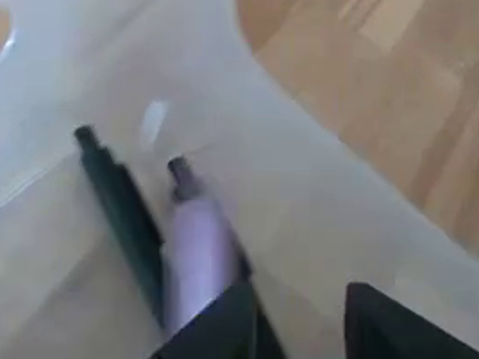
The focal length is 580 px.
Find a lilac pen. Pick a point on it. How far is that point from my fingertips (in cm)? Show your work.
Where the fingertips would meet: pixel (309, 313), depth ≈ 11.0 cm
Lilac pen: pixel (201, 283), depth ≈ 16.5 cm
Ahead = object depth - fingertip depth = 16.5 - 11.0 = 5.5 cm
Right of the fingertips ≈ -2.6 cm
Down from the fingertips ≈ 0.1 cm
Straight-line distance = √(ahead² + right² + down²) = √(5.5² + (-2.6)² + 0.1²) = 6.1 cm
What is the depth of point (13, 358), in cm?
15.5
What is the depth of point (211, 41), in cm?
22.6
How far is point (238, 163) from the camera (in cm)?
20.5
